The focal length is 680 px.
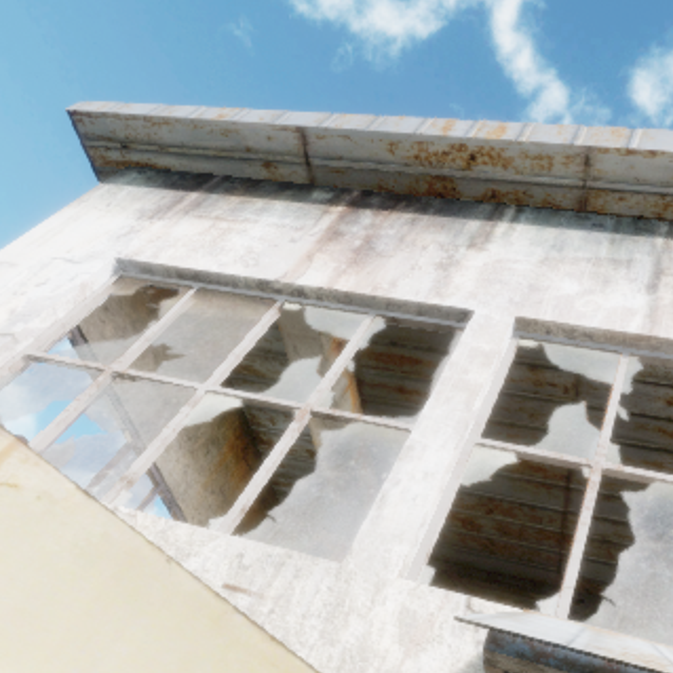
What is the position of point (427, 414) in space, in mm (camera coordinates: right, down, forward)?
(667, 564, 4795)

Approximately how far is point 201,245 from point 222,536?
3.77 metres

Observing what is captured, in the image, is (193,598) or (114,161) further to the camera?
(114,161)

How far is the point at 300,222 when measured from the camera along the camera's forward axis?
7433mm

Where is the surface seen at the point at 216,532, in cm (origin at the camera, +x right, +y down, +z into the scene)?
(-72, 123, 430)

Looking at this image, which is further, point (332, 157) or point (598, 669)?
point (332, 157)

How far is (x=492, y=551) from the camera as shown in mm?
11116

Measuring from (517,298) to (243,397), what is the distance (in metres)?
2.43

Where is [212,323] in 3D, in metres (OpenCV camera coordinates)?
(-1.70, -0.13, 10.47)

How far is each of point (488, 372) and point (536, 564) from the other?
7196mm

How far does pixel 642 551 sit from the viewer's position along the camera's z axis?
953 centimetres

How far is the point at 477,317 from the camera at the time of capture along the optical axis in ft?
18.4

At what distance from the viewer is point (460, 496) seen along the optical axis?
10.5 meters

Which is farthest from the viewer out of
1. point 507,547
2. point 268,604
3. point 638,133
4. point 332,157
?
point 507,547

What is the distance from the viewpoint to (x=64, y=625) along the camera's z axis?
179cm

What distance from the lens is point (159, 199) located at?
8.36m

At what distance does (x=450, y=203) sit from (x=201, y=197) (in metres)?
2.83

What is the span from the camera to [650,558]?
9530 millimetres

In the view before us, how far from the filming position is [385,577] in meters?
3.78

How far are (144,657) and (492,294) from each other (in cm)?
458

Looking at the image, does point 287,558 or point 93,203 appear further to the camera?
point 93,203

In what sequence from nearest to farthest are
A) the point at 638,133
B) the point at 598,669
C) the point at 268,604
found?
the point at 598,669 → the point at 268,604 → the point at 638,133

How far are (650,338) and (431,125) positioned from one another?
348cm
